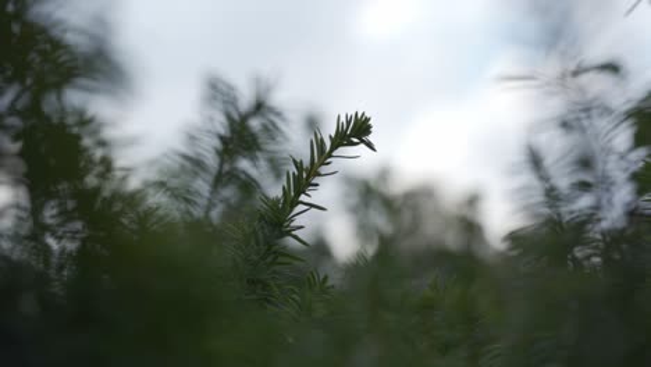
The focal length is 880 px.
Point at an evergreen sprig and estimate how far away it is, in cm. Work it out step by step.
Pixel: (287, 211)
Endpoints: (251, 296), (347, 116)
Apparent size = sqrt((347 - 251)^2 + (296 - 116)^2) = 204 px
Actual size ≈ 12.0 cm
Depth = focal length * actual size / apparent size = 880 * 12.0 / 204 = 51.8 cm
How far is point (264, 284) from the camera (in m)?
0.507
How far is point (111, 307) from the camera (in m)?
0.330
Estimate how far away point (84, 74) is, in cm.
52.7
